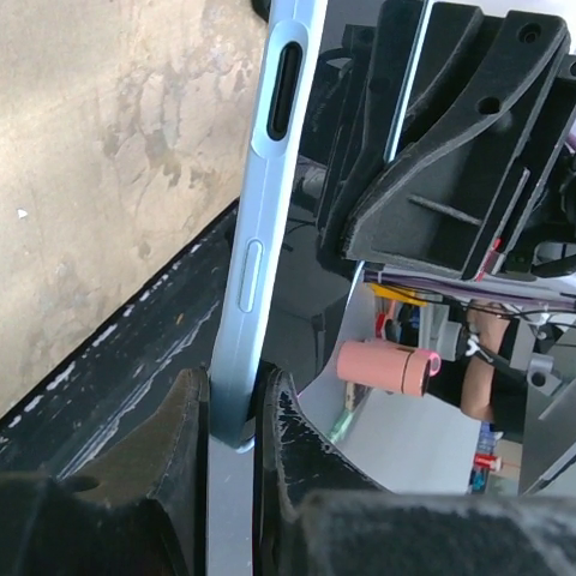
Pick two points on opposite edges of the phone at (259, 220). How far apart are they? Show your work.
Real size ≈ 1.1 cm
Endpoints: (236, 217), (285, 225)
Size in the image = √((285 − 236)² + (225 − 217)²) = 50 px
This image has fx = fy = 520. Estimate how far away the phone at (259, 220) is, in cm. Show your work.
Distance = focal length × real size / size in the image = 520 × 1.1 / 50 = 11.4 cm
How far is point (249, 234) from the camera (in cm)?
11.9
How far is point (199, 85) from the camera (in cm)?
40.6
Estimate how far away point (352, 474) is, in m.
0.07
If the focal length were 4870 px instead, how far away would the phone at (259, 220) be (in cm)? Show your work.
Distance = focal length × real size / size in the image = 4870 × 1.1 / 50 = 107.1 cm
